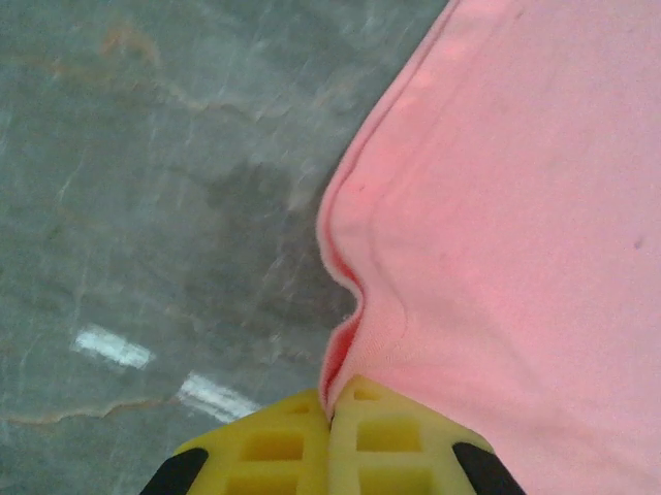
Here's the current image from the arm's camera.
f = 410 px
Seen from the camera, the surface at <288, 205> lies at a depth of 16 cm.
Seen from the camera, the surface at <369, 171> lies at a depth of 15 cm.
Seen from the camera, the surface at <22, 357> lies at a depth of 15 cm.
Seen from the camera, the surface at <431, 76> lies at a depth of 16 cm.
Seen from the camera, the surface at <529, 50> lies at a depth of 16 cm.
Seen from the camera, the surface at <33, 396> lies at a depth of 15 cm.
